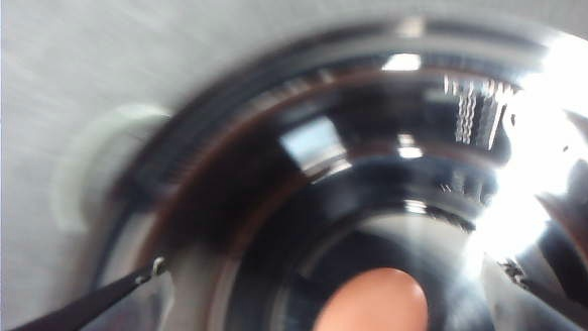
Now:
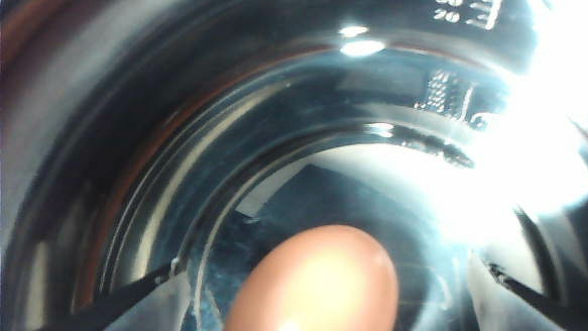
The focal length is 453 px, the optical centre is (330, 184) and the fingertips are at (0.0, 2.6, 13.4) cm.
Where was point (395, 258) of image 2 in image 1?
[426, 292]
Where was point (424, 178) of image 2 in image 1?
[446, 240]
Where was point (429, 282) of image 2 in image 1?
[449, 311]
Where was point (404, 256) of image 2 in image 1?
[432, 292]
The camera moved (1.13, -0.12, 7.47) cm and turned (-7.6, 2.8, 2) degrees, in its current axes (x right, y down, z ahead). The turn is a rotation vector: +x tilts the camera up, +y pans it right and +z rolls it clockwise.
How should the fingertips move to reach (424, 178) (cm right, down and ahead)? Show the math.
Same point in image 1: (446, 240)
Lens distortion: small
Without the rotation = (446, 240) rotated by (7.6, -2.8, -2) degrees = (423, 176)
Disparity in y = 176 - 178 = -2 px, too small to triangulate
Estimated depth ≈ 17.6 cm
Right of the camera = (x - centre x) · depth / focal length = (424 - 330) · 17.6 / 453 = 3.7 cm
Down from the camera = (y - centre y) · depth / focal length = (178 - 184) · 17.6 / 453 = -0.2 cm
Offset = (right, down, depth) - fingertips = (3.7, -0.2, 17.6) - (0.0, 2.6, 13.4) = (3.7, -2.8, 4.2) cm
Between the fingers? no
